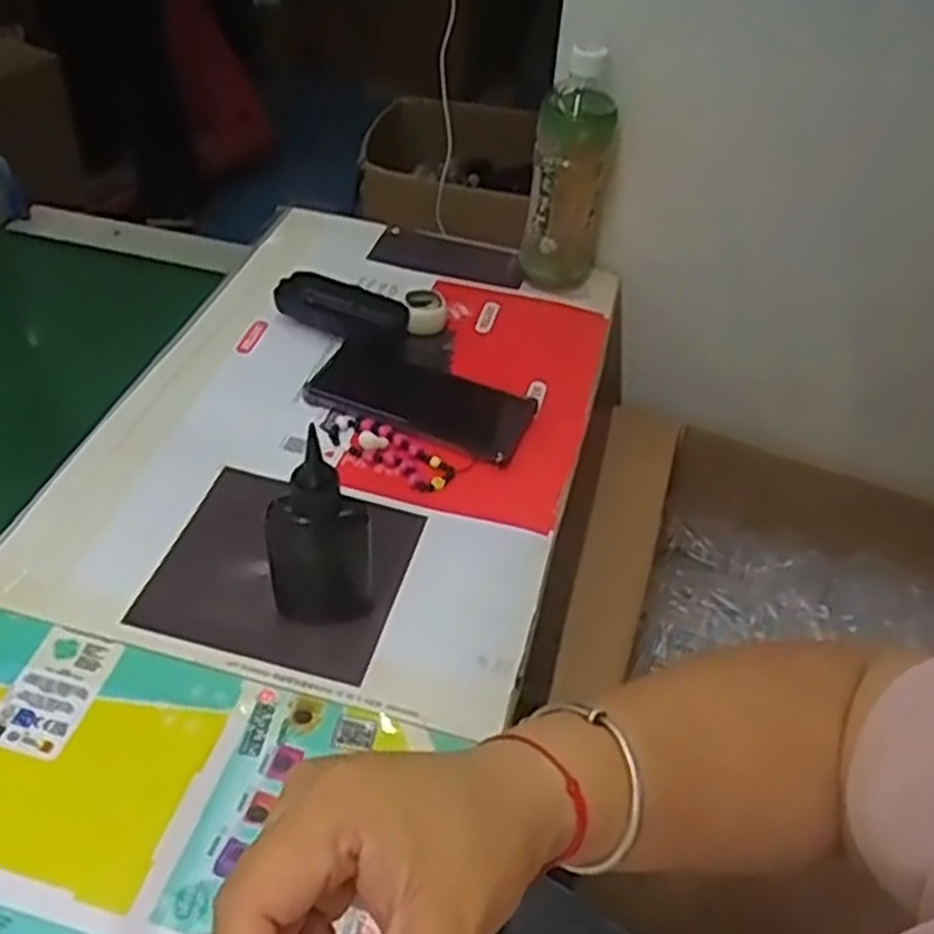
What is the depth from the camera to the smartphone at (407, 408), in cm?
68.0
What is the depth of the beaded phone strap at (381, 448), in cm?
63.9
